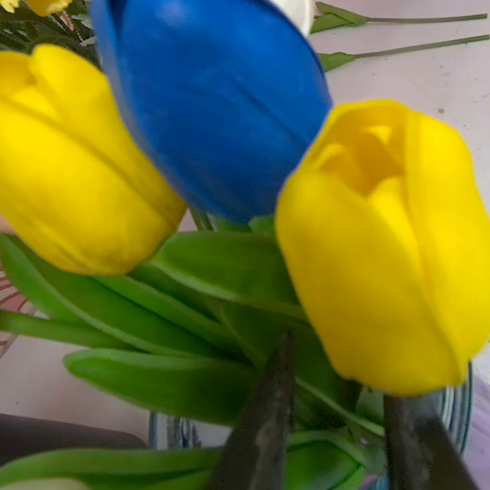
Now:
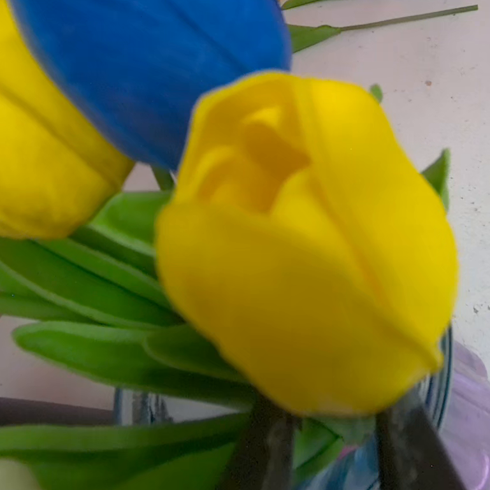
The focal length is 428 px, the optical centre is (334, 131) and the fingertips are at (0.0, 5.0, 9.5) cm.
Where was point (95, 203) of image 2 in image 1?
[156, 243]
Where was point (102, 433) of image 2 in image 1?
[143, 457]
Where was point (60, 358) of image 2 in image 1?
[104, 383]
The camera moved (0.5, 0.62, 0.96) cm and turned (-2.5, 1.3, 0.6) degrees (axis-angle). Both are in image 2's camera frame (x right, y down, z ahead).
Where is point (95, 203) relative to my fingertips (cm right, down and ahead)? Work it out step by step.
Same point in image 1: (156, 243)
Lens distortion: small
Corrected for the turn = (156, 243) rotated by (2.5, -1.3, -0.6) degrees = (148, 226)
Disparity in x = 148 − 95 = 53 px
Pixels from centre = 148 − 334 = -186 px
Depth = (focal length × move right − pixels from centre × move ahead) ÷ disparity = (428 × 0.5 − (-186) × 0.96) ÷ 53 = (214 − (-178.56)) ÷ 53 = 392.56 ÷ 53 = 7.4 cm
Right of the camera = (x − centre x) × depth ÷ focal length = (95 − 334) × 7.4 ÷ 428 = -4.1 cm
Down from the camera = (y − centre y) × depth ÷ focal length = (203 − 131) × 7.4 ÷ 428 = 1.2 cm
Offset = (right, down, depth) − fingertips = (-4.1, 1.2, 7.4) − (0.0, 5.0, 9.5) = (-4.1, -3.8, -2.1) cm
Between the fingers? no
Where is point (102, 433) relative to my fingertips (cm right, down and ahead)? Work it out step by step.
Same point in image 1: (143, 457)
Lens distortion: small
Corrected for the turn = (143, 457) rotated by (2.5, -1.3, -0.6) degrees = (141, 433)
Disparity in x = 141 − 102 = 39 px
Pixels from centre = 141 − 334 = -193 px
Depth = (focal length × move right − pixels from centre × move ahead) ÷ disparity = (428 × 0.5 − (-193) × 0.96) ÷ 39 = (214 − (-185.28)) ÷ 39 = 399.28 ÷ 39 = 10.2 cm
Right of the camera ≈ -5.5 cm
Down from the camera ≈ 6.8 cm
Offset = (right, down, depth) − fingertips = (-5.5, 6.8, 10.2) − (0.0, 5.0, 9.5) = (-5.5, 1.8, 0.7) cm
Between the fingers? no
